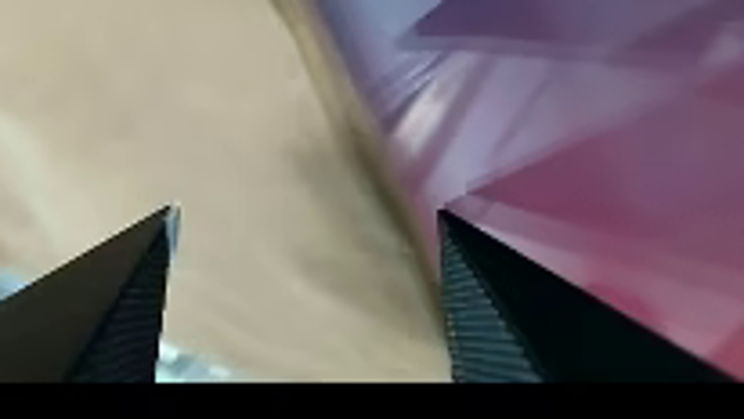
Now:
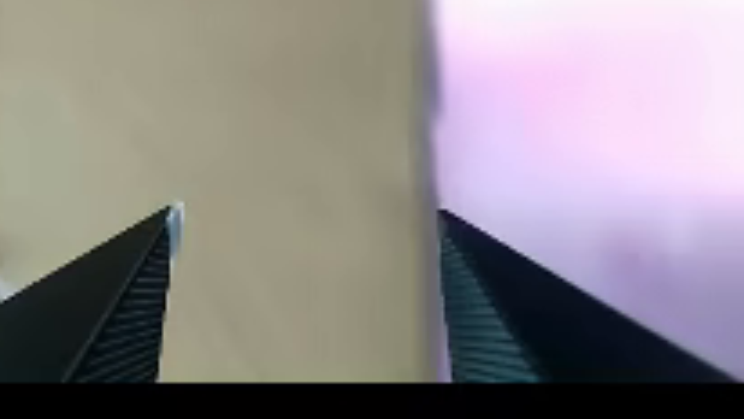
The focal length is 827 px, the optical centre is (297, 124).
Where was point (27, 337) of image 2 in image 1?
on the gripper
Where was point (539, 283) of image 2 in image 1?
on the gripper
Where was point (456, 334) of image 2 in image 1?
on the gripper
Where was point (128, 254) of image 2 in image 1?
on the gripper
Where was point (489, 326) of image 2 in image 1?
on the gripper
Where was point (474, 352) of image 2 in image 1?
on the gripper
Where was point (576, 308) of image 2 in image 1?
on the gripper
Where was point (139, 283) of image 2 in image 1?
on the gripper
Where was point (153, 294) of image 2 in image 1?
on the gripper
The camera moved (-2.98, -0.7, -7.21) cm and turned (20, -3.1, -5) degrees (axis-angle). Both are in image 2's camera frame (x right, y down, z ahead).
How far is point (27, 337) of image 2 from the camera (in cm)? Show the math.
Same point in image 1: it moves with the camera, so can't triangulate
Depth ≈ 13.0 cm
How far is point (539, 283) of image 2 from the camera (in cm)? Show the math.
Same point in image 1: it moves with the camera, so can't triangulate
Depth ≈ 15.4 cm
